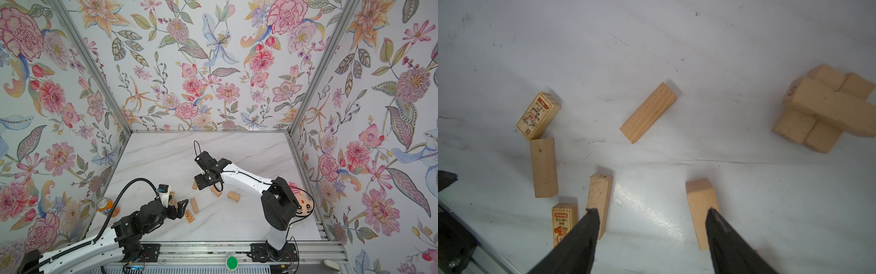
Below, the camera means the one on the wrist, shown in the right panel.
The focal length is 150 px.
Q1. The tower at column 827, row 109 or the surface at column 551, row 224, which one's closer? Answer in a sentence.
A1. Checking the surface at column 551, row 224 against the tower at column 827, row 109, the one with less depth is the tower at column 827, row 109.

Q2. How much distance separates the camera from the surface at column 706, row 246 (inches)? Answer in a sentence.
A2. The z-distance from the camera to the surface at column 706, row 246 is 6.3 in.

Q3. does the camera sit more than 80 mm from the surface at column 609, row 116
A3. yep

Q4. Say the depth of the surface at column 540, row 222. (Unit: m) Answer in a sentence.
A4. The surface at column 540, row 222 lies at roughly 0.226 m from the camera.

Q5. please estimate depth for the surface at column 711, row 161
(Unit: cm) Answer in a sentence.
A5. From the viewpoint of this photo, the surface at column 711, row 161 is 18.7 cm away.

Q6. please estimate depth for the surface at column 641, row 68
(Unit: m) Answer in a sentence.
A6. From where the picture was taken, the surface at column 641, row 68 is about 0.198 m away.

